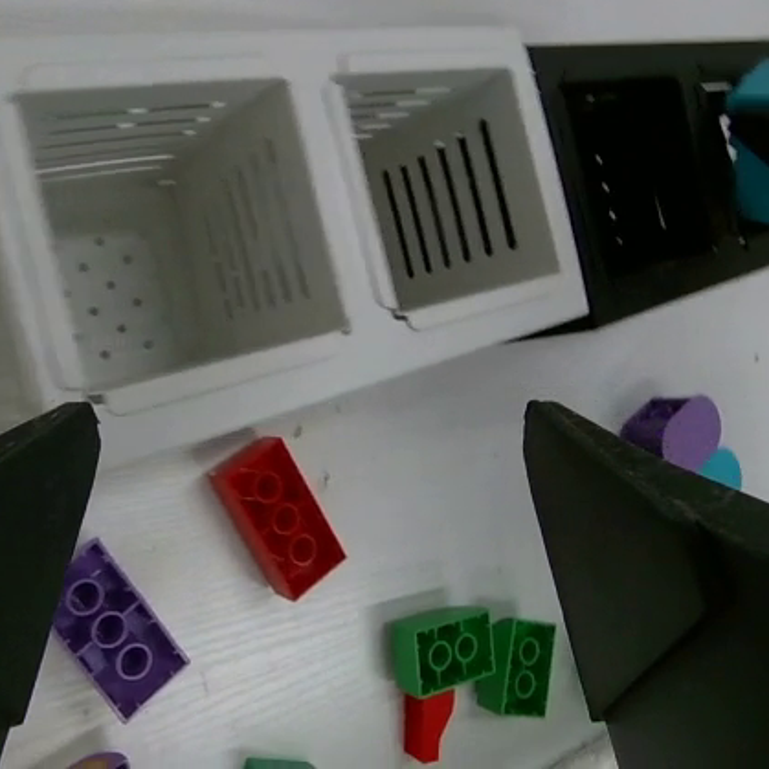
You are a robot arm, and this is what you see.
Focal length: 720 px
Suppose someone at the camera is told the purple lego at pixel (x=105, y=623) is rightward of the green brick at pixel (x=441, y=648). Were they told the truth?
no
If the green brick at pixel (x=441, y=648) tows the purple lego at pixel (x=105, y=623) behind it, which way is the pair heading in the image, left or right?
right
